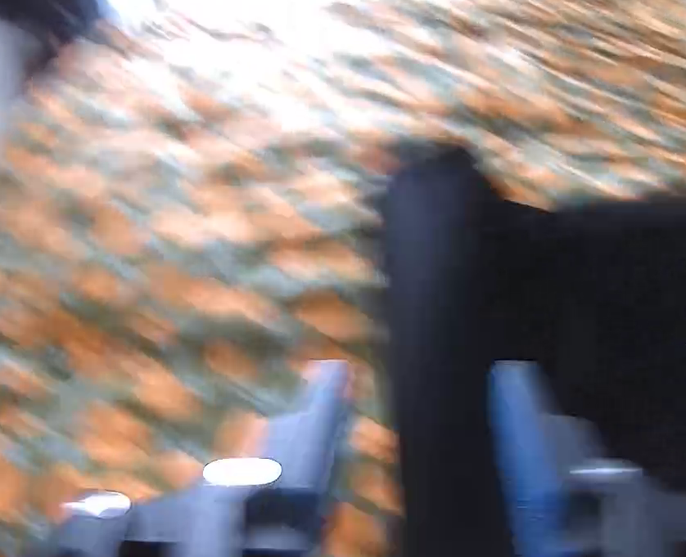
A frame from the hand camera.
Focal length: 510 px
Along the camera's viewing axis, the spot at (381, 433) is 331 mm out.
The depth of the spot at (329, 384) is 112 mm.
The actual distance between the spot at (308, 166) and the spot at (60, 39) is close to 2058 mm.
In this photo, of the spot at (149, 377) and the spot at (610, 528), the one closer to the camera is the spot at (610, 528).
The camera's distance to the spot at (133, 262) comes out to 467 mm.
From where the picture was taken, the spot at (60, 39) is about 1862 mm away.
